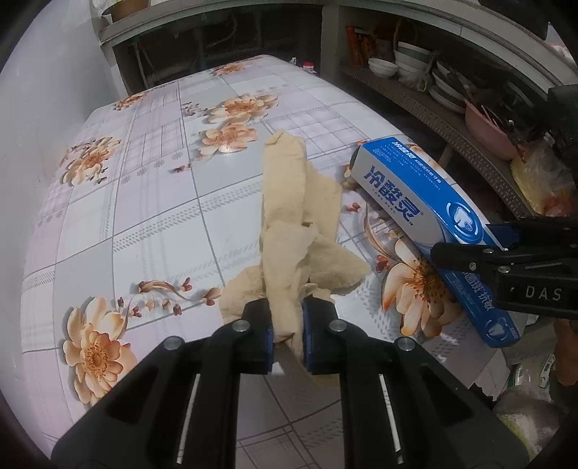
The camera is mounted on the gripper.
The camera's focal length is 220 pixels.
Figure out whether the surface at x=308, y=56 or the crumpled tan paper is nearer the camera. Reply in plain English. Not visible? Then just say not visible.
Of the crumpled tan paper and the surface at x=308, y=56, nearest the camera position is the crumpled tan paper.
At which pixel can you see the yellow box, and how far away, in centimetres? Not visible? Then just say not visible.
not visible
